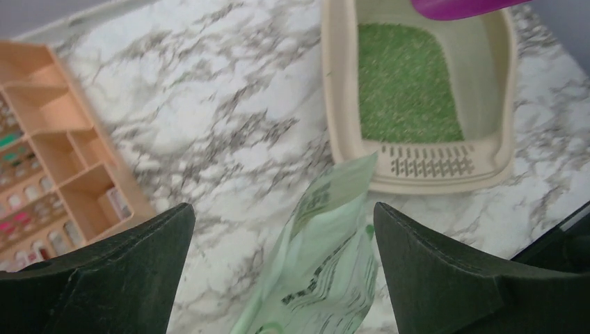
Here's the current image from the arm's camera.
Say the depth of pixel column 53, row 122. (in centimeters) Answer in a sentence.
Pixel column 53, row 122 has a depth from the camera of 44.9 cm.
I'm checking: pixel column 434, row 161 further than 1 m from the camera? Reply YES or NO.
NO.
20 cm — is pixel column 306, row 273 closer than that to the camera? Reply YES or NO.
NO.
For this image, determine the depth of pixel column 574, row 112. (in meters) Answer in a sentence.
Pixel column 574, row 112 lies at roughly 0.567 m from the camera.
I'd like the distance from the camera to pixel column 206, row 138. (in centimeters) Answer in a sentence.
In camera coordinates, pixel column 206, row 138 has a depth of 49.2 cm.
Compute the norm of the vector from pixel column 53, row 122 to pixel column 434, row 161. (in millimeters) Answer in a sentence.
As the crow flies, pixel column 53, row 122 to pixel column 434, row 161 is 565 mm.
